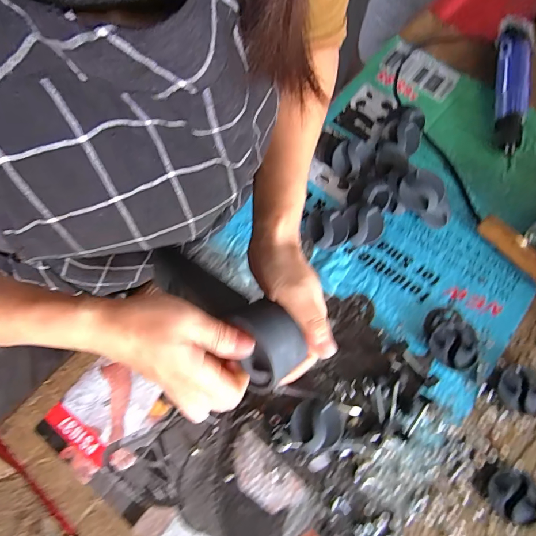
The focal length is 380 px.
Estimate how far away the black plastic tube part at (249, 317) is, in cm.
32.2
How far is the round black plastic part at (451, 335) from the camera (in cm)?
46.1
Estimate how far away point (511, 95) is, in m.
0.561
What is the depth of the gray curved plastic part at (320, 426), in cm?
42.1
